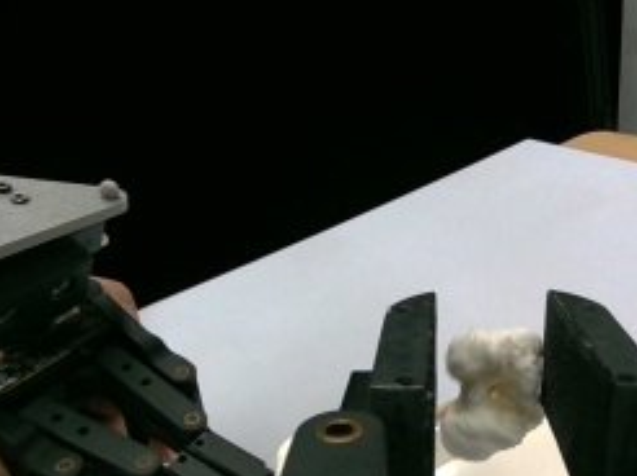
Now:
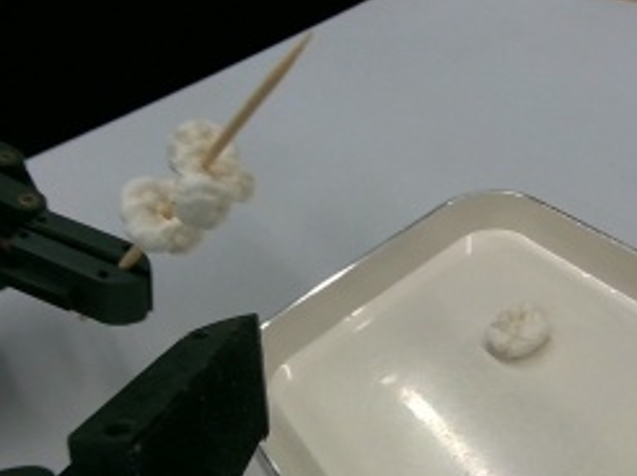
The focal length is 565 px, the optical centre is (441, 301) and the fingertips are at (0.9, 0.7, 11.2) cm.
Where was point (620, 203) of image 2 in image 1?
out of view
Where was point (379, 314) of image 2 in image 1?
[463, 469]
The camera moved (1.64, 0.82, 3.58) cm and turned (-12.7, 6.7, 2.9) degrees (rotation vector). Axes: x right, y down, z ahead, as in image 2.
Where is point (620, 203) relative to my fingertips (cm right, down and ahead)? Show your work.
Same point in image 1: out of view, so can't triangulate
Depth by eye ≈ 26.3 cm
Right of the camera = (x - centre x) × depth / focal length = (620 - 441) × 26.3 / 565 = 8.3 cm
Down from the camera = (y - centre y) × depth / focal length = (203 - 301) × 26.3 / 565 = -4.6 cm
From the fingertips = (right, down, depth) - fingertips = (8.3, -4.6, 26.3) - (0.9, 0.7, 11.2) = (7.4, -5.3, 15.1) cm
Is that point where the fingertips would close? no
